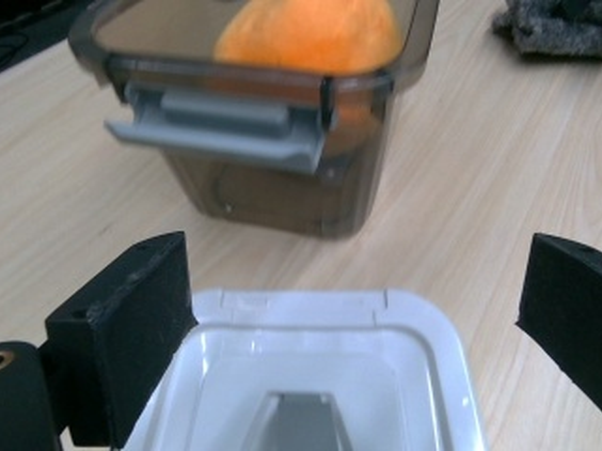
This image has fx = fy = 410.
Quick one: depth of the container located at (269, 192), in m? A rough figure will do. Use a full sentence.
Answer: The distance between the lens and the container located at (269, 192) is 0.24m.
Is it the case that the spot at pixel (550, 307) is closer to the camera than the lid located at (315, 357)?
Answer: Yep
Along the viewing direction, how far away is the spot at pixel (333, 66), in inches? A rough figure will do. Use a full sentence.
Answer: The estimated depth of the spot at pixel (333, 66) from the camera is 9in.
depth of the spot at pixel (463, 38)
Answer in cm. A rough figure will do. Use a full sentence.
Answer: The distance between the lens and the spot at pixel (463, 38) is 41cm.
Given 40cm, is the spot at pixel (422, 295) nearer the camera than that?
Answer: Yep
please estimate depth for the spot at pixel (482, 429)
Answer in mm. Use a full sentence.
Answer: Measured from the camera, the spot at pixel (482, 429) is 192mm away.
